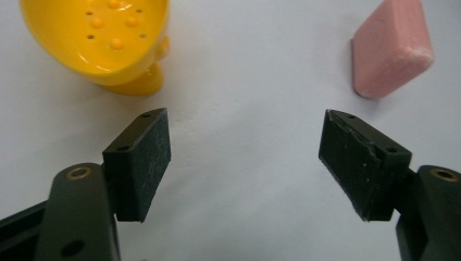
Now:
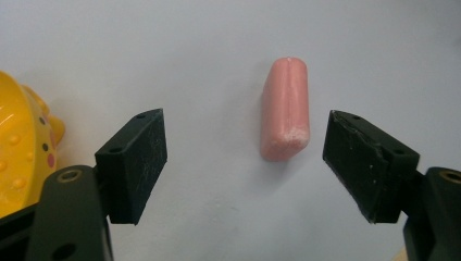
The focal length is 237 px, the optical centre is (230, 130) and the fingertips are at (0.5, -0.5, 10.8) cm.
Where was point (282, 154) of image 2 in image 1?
[391, 81]
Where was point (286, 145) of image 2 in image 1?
[412, 61]
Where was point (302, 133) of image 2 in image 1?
[429, 52]
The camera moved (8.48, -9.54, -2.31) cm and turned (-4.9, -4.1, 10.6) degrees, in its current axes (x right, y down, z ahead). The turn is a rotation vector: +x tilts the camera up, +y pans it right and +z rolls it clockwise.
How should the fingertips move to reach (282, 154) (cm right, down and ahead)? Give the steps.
Same point in image 1: (391, 81)
Lens distortion: small
With the camera's turn undone = (391, 81) rotated by (4.9, 4.1, -10.6) degrees = (407, 23)
Disparity in y = 23 − 154 = -131 px
Pixels from centre = 23 − 130 = -107 px
Depth = (focal length × move down − pixels from centre × move ahead) ÷ disparity = (237 × (-9.54) − (-107) × (-2.31)) ÷ (-131) = (-2260.98 − 247.17) ÷ (-131) = -2508.15 ÷ (-131) = 19.1 cm
Right of the camera = (x − centre x) × depth ÷ focal length = (282 − 230) × 19.1 ÷ 237 = 4.2 cm
Down from the camera = (y − centre y) × depth ÷ focal length = (154 − 130) × 19.1 ÷ 237 = 1.9 cm
Offset = (right, down, depth) − fingertips = (4.2, 1.9, 19.1) − (0.5, -0.5, 10.8) = (3.7, 2.4, 8.3) cm
Between the fingers? no
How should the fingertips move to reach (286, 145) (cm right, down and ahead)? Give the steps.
Same point in image 1: (412, 61)
Lens distortion: small
With the camera's turn undone = (412, 61) rotated by (4.9, 4.1, -10.6) degrees = (428, -4)
Disparity in y = -4 − 145 = -149 px
Pixels from centre = -4 − 130 = -134 px
Depth = (focal length × move down − pixels from centre × move ahead) ÷ disparity = (237 × (-9.54) − (-134) × (-2.31)) ÷ (-149) = (-2260.98 − 309.54) ÷ (-149) = -2570.52 ÷ (-149) = 17.3 cm
Right of the camera = (x − centre x) × depth ÷ focal length = (286 − 230) × 17.3 ÷ 237 = 4.1 cm
Down from the camera = (y − centre y) × depth ÷ focal length = (145 − 130) × 17.3 ÷ 237 = 1.1 cm
Offset = (right, down, depth) − fingertips = (4.1, 1.1, 17.3) − (0.5, -0.5, 10.8) = (3.6, 1.6, 6.5) cm
Between the fingers? no
